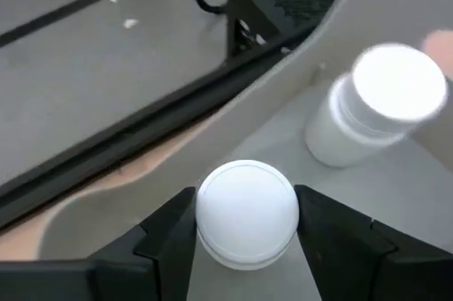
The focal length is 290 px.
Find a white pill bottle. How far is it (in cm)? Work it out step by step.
Location: (247, 214)
Edge pixels: (247, 160), (247, 270)
Apparent span = 270 - 160 = 110 px
Actual span ≈ 3.9 cm
Distance = focal length * actual span / apparent span = 290 * 3.9 / 110 = 10.3 cm
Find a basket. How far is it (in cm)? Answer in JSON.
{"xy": [426, 186], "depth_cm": 17.2}
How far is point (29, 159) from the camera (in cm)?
107.0
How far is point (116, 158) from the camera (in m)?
0.17
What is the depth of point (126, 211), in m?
0.13
